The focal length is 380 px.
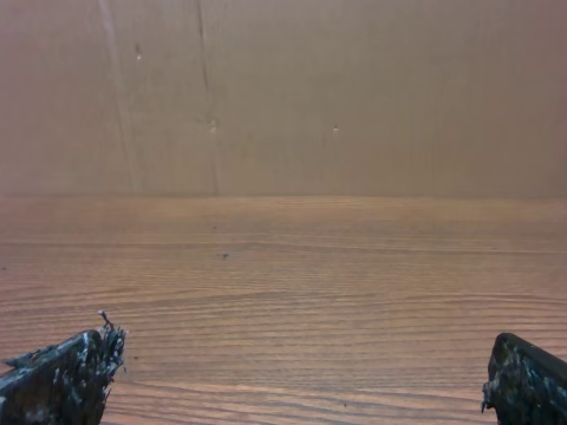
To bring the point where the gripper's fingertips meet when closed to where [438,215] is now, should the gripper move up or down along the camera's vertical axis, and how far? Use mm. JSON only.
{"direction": "up", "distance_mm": 30}

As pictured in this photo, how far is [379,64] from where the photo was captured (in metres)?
0.540

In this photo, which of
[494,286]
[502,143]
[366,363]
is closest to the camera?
[366,363]

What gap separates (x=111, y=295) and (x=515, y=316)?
41.1 centimetres

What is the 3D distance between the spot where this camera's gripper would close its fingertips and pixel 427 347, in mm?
276

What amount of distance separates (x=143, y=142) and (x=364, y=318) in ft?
1.499

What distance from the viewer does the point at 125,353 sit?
1.129ft

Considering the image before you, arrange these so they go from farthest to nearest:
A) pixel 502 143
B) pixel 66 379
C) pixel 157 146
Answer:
pixel 157 146 > pixel 502 143 > pixel 66 379

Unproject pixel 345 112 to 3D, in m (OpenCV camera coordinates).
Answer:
(0.094, -0.151, 0.575)

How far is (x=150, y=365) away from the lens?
33.0 cm

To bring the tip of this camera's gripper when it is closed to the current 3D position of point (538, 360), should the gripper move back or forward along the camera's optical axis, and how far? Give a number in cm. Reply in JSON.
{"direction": "back", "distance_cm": 2.1}

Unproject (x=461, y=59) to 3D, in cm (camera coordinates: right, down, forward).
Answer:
(25.1, -21.6, 52.4)

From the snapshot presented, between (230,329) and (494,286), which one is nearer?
(230,329)

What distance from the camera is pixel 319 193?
0.633 meters

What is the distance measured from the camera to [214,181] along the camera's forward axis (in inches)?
25.41

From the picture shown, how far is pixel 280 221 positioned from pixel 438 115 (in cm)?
28.5

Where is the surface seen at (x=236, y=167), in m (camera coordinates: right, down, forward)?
(-0.075, -0.074, 0.631)

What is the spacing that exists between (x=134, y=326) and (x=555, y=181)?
629mm

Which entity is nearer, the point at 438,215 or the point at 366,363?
the point at 366,363

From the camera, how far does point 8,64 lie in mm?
603

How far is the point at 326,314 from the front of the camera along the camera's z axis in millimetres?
375

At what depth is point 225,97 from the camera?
23.11 inches

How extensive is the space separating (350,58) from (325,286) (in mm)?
331

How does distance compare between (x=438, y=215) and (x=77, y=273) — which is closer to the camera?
(x=77, y=273)

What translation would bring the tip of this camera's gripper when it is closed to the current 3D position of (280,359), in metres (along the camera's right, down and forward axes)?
(-0.007, 0.091, 0.233)

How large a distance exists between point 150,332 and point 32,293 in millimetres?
165

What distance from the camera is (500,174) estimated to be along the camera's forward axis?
0.585 metres
